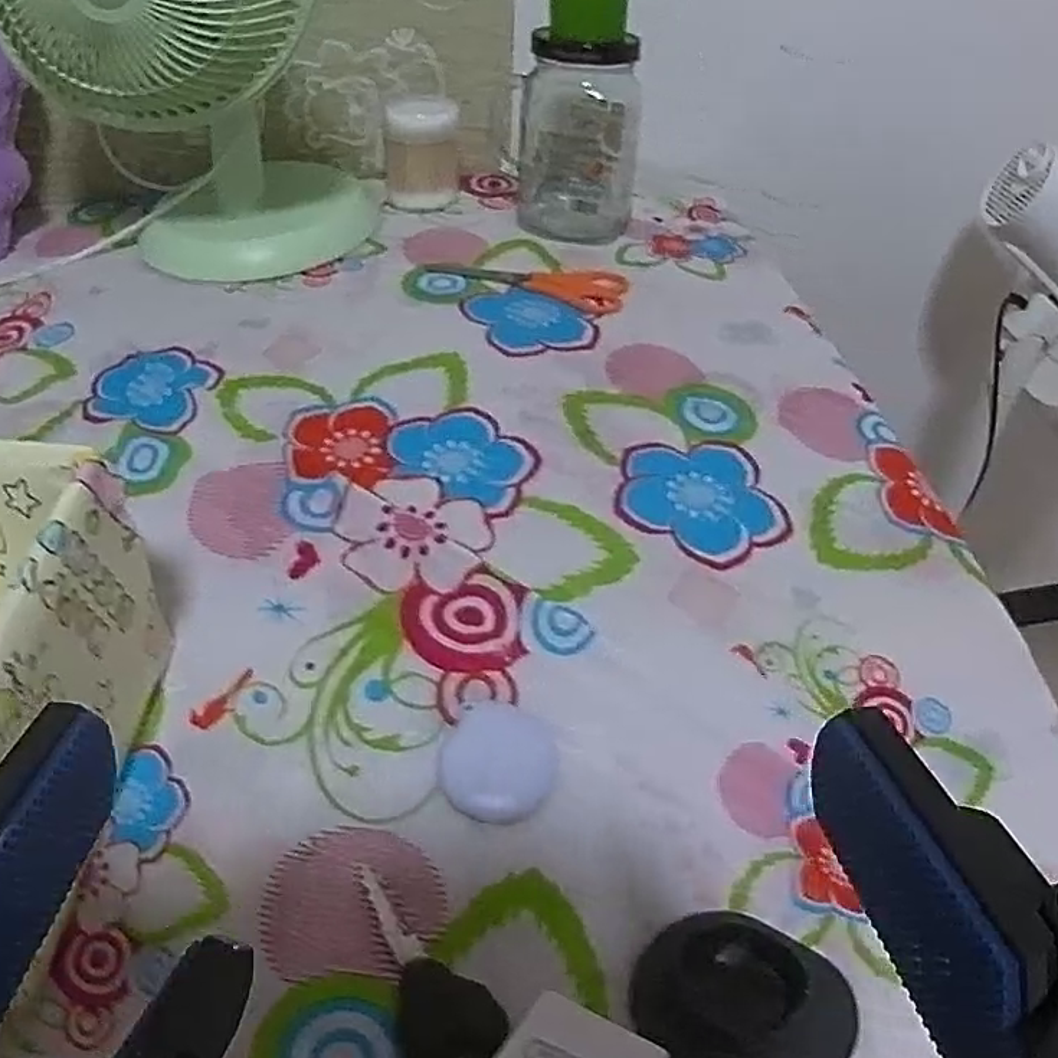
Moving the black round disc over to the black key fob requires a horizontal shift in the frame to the left.
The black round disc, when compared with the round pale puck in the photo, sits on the right.
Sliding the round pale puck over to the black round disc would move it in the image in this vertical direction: down.
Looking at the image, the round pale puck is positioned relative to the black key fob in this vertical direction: up.
